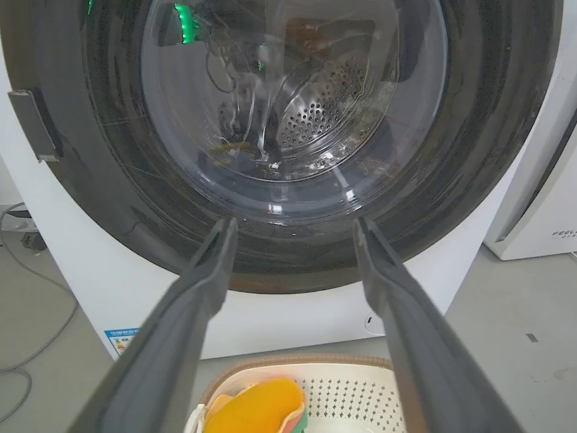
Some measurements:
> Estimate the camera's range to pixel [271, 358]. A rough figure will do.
around 0.41 m
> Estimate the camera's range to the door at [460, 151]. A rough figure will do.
around 0.32 m
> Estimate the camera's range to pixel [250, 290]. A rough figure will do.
around 0.40 m
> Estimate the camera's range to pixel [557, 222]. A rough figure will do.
around 0.69 m
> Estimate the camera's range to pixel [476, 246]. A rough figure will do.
around 0.45 m
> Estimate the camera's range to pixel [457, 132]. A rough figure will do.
around 0.31 m
